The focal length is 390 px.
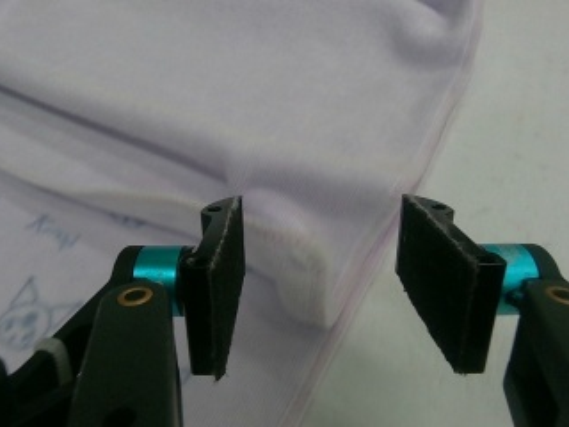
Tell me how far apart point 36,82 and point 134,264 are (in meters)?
0.230

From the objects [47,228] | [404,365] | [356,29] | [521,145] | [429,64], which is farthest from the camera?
[356,29]

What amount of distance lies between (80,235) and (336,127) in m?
0.136

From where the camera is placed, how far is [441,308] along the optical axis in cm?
8.1

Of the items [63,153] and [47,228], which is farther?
[63,153]

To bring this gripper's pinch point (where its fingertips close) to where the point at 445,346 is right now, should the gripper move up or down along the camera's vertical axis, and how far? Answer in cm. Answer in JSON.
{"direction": "down", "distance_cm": 2.1}

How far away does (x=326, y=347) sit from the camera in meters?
0.135

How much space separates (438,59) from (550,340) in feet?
0.739

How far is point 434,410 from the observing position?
12.1 centimetres

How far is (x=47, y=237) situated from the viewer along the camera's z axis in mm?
169

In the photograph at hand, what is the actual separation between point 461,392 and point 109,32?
31.0 cm

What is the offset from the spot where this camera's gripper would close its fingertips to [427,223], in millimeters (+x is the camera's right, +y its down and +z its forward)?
(24, -4, -24)

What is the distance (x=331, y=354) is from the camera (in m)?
0.133

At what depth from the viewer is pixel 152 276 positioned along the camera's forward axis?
7.7cm

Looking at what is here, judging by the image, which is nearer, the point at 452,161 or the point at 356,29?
the point at 452,161

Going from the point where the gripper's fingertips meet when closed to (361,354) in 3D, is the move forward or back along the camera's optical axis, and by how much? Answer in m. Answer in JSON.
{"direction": "forward", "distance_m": 0.020}

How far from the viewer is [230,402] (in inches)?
4.93

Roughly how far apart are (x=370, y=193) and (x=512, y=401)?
4.40 inches

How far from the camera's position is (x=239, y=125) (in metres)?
0.210

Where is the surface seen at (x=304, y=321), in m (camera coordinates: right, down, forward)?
(0.007, 0.039, 0.141)

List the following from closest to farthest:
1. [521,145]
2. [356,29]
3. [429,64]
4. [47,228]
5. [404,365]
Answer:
[404,365], [47,228], [521,145], [429,64], [356,29]

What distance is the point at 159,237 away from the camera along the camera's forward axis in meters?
0.167

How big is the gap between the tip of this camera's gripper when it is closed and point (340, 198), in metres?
0.063

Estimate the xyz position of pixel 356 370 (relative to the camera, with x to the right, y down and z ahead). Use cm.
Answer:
(2.4, 5.3, 12.9)

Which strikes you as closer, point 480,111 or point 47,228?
point 47,228

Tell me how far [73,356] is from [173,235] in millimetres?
102

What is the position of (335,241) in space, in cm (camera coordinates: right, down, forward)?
(2.1, 1.1, 16.2)
